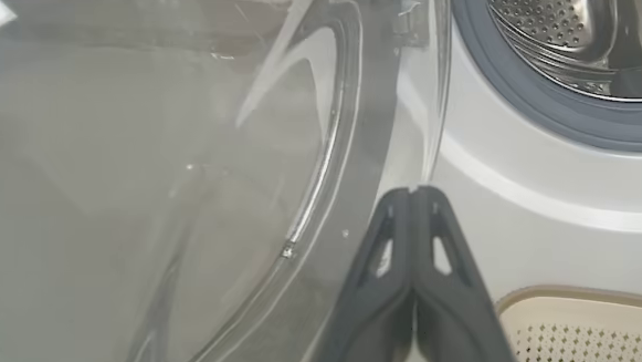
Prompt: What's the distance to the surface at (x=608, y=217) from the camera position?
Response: Around 46.8 cm.

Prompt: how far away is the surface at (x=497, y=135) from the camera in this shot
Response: Around 46.3 cm.

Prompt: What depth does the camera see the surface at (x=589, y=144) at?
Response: 44.0 cm.

